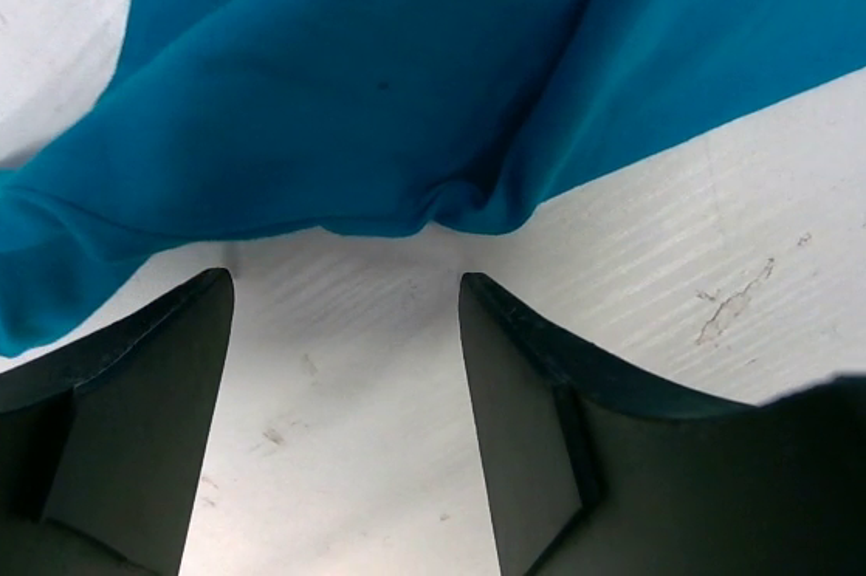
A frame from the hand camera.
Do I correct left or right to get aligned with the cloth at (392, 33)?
Right, I think.

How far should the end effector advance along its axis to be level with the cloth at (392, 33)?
Something like 0.017 metres.

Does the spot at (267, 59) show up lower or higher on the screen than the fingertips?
The spot at (267, 59) is higher in the photo.

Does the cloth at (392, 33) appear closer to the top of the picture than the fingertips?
Yes.

